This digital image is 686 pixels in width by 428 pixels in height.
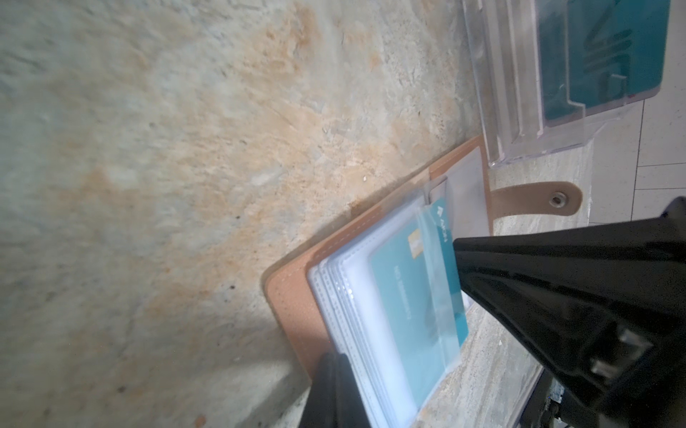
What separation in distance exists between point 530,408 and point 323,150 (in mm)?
373

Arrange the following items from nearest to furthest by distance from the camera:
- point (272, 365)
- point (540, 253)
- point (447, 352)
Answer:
point (272, 365), point (540, 253), point (447, 352)

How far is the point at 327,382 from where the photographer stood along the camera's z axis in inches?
2.94

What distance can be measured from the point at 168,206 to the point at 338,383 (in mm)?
69

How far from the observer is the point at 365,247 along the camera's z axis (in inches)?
3.81

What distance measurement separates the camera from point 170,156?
61 millimetres

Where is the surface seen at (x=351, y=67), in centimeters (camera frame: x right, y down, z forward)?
(0.7, -5.7, 9.2)

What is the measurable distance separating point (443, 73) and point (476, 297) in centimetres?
11.9

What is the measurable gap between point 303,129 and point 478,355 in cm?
20.6

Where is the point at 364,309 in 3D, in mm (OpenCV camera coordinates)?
(13, 32, 97)

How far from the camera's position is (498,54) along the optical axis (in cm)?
15.7

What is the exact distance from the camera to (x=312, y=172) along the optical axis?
0.281 ft

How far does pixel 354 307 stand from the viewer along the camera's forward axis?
0.312 ft

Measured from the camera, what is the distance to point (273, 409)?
3.26 inches

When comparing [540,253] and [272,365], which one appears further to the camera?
[540,253]

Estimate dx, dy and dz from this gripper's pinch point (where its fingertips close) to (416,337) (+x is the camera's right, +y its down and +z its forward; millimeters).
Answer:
(41, 1, 21)

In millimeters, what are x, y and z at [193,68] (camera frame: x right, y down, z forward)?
(-36, -39, 63)

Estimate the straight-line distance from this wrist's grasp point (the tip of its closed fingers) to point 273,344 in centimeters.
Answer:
2.7

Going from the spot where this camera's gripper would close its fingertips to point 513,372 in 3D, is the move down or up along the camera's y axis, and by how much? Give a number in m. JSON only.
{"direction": "down", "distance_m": 0.089}

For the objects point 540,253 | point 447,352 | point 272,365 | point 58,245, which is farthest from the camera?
point 447,352

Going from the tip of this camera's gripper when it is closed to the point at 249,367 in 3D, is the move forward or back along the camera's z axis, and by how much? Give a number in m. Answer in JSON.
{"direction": "back", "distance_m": 0.018}

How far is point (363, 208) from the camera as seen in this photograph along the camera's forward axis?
0.328 ft

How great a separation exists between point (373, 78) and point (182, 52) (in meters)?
0.069

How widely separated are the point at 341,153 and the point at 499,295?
11.1cm

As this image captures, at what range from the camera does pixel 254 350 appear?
0.077 meters

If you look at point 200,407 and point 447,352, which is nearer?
point 200,407

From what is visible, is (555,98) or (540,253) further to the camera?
(555,98)
